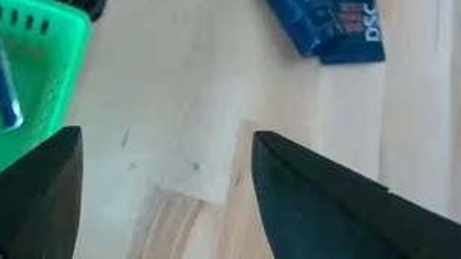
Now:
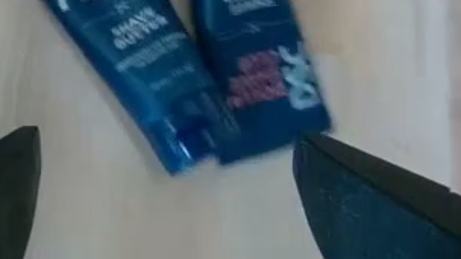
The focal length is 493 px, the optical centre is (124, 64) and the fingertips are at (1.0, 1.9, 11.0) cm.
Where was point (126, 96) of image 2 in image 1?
[283, 4]
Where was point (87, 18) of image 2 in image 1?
out of view
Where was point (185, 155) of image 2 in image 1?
[316, 39]
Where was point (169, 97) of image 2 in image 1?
[311, 6]
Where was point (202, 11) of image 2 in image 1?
out of view
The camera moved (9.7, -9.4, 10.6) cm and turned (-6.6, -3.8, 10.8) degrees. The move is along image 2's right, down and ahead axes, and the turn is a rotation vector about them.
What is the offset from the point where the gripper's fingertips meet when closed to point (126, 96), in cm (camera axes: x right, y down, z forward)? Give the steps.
In image 1: (283, 4)
Lens distortion: small
Corrected for the turn = (283, 4) rotated by (6.6, 3.8, -10.8) degrees = (304, -90)
Parallax in y = -90 - 96 = -186 px
Pixels from centre = -90 - 64 = -154 px
Depth = (focal length · move down - pixels from centre · move ahead) / parallax = (493 · (-9.4) - (-154) · 10.6) / (-186) = (-4634.2 - (-1632.4)) / (-186) = -3001.8 / (-186) = 16.1 cm
Right of the camera = (x - centre x) · depth / focal length = (126 - 124) · 16.1 / 493 = 0.1 cm
Down from the camera = (y - centre y) · depth / focal length = (96 - 64) · 16.1 / 493 = 1.0 cm
Offset = (right, down, depth) - fingertips = (0.1, 1.0, 16.1) - (1.0, 1.9, 11.0) = (-0.9, -0.9, 5.1) cm
Between the fingers? no
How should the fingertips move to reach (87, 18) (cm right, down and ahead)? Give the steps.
In image 1: out of view, so can't triangulate
Depth by eye ≈ 16.9 cm
Right of the camera = (x - centre x) · depth / focal length = (87 - 124) · 16.9 / 493 = -1.3 cm
Down from the camera = (y - centre y) · depth / focal length = (18 - 64) · 16.9 / 493 = -1.6 cm
Offset = (right, down, depth) - fingertips = (-1.3, -1.6, 16.9) - (1.0, 1.9, 11.0) = (-2.3, -3.5, 5.9) cm
Between the fingers? no
